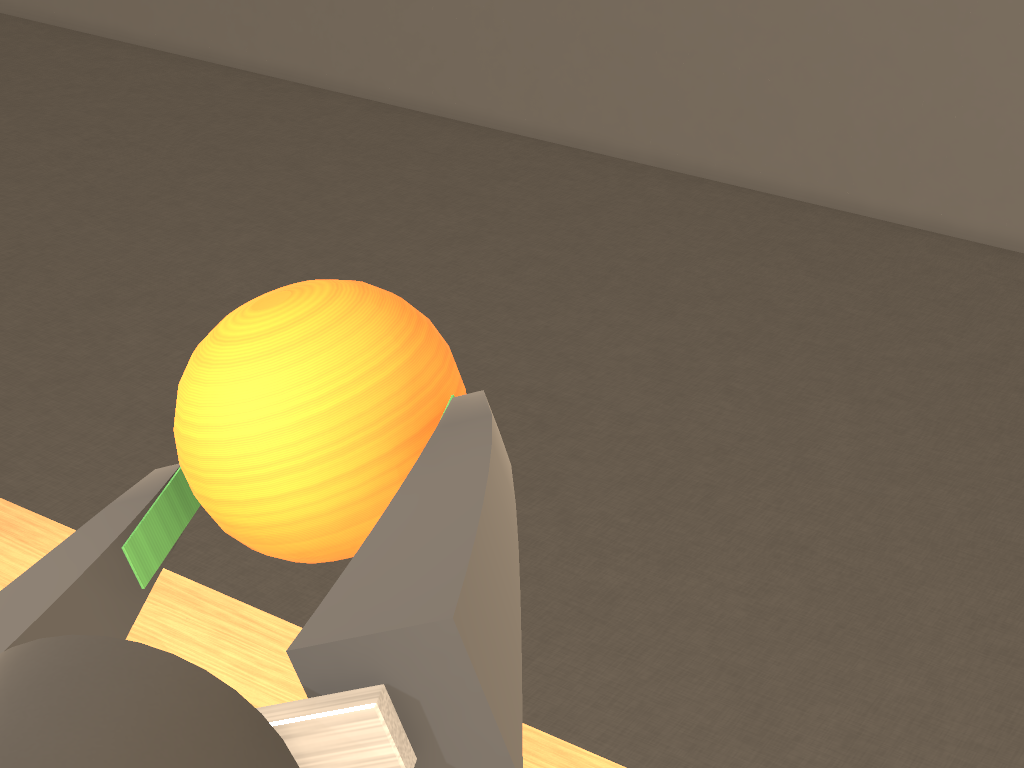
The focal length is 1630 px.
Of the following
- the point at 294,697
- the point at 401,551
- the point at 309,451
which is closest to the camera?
the point at 401,551

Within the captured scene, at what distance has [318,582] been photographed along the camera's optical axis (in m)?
2.383

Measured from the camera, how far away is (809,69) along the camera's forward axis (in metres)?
3.773

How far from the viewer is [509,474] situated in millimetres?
352

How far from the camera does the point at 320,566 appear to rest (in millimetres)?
2422

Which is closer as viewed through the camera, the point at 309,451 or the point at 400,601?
the point at 400,601

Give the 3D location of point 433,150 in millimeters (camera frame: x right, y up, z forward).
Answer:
(-202, 601, 4192)

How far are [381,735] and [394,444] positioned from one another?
0.107 metres

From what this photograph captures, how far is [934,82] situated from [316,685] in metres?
3.550

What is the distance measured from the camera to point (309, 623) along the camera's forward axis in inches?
10.92

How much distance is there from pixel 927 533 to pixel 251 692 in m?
2.068

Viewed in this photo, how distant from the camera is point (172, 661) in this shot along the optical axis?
26.1 cm

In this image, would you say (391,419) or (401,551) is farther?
(391,419)

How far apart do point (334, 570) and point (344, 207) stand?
1553 mm

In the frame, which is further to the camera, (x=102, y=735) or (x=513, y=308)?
(x=513, y=308)

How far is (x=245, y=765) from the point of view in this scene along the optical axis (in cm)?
25.6

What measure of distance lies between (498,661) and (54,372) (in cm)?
283.2

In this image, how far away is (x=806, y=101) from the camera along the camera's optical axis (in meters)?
3.807

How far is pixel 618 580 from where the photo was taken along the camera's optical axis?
2.405m

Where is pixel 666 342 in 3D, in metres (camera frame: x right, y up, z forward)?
(0.300, 0.081, 3.163)

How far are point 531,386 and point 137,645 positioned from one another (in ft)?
8.915

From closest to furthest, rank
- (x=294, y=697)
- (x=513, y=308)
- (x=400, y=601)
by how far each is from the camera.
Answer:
(x=400, y=601) < (x=294, y=697) < (x=513, y=308)

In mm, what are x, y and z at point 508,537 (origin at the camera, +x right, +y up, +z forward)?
(-1, -30, 323)
